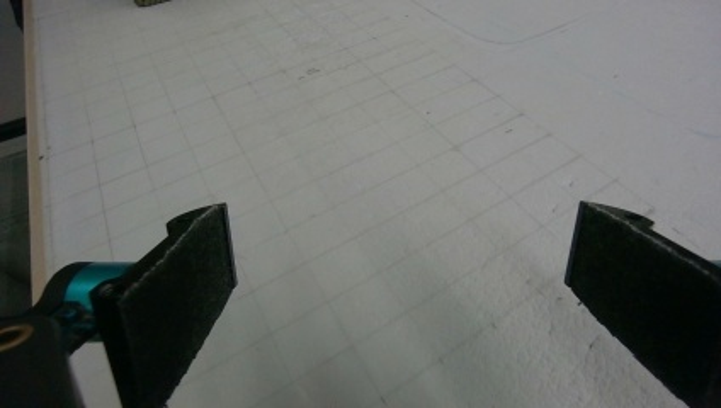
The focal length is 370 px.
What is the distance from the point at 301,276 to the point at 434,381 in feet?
0.207

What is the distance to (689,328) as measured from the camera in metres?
0.063

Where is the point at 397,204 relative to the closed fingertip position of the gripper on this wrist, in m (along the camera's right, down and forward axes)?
(0.008, -0.006, 0.058)

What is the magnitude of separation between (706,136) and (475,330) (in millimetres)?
165

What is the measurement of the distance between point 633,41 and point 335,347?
10.71 inches

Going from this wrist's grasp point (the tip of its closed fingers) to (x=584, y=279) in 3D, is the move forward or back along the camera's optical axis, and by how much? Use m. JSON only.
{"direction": "back", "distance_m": 0.023}

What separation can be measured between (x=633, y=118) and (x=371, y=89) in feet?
0.476

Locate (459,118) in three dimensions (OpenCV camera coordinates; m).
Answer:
(0.055, -0.047, 0.205)

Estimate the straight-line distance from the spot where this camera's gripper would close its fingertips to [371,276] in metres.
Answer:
0.043

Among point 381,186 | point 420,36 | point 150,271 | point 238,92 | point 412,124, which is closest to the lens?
point 150,271

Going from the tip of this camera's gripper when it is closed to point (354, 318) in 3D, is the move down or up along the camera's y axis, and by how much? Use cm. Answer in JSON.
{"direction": "down", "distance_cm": 3.6}

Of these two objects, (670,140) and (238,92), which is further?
(238,92)

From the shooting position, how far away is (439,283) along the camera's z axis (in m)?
0.145

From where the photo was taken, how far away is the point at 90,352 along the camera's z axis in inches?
5.25

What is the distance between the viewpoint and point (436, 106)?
21.2cm

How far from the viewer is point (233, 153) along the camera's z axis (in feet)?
0.646

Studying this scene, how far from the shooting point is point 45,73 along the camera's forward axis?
25.8cm

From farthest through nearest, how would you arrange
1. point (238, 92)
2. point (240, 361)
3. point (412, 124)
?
point (238, 92), point (412, 124), point (240, 361)

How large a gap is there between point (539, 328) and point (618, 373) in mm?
26

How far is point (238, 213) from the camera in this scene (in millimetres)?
172

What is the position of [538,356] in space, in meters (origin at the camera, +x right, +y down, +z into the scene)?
(0.061, 0.053, 0.127)

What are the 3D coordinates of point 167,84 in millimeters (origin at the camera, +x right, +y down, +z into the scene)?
(-126, -78, 241)

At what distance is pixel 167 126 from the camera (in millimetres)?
214

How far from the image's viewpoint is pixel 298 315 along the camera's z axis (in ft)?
0.460

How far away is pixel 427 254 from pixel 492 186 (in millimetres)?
49

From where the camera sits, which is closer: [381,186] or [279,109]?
[381,186]

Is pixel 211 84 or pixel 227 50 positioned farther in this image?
pixel 227 50
